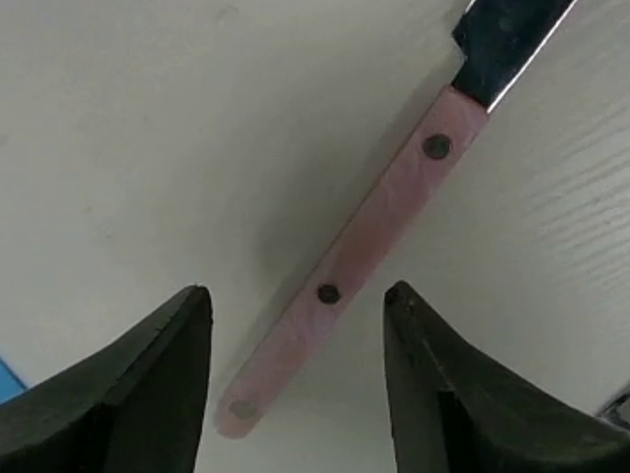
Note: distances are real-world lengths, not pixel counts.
**Question:** how far apart the spot at (192, 65) and the spot at (8, 107)
Round it. Write numbers in words.
**Answer:** Two inches.

**Question:** how far apart the pink-handled knife near (378, 231) and the spot at (64, 443)
Round it. Write numbers in words.
**Answer:** Five inches.

**Question:** how far apart the spot at (47, 127) and the spot at (286, 269)
Round it. Write numbers in words.
**Answer:** Three inches.

**Question:** how far apart the spot at (136, 266) and the spot at (466, 309)
Round it. Write numbers in words.
**Answer:** Three inches.

**Question:** How far does the camera sit from the spot at (47, 127)? Round it. Write numbers in words.
**Answer:** Seven inches.

**Question:** what depth is the pink-handled knife near (378, 231) at
Round it. Write numbers in words.
**Answer:** Seven inches.

**Question:** How far into the scene is the spot at (64, 443), counting from the camera? Round it. Write numbers in words.
**Answer:** Three inches.

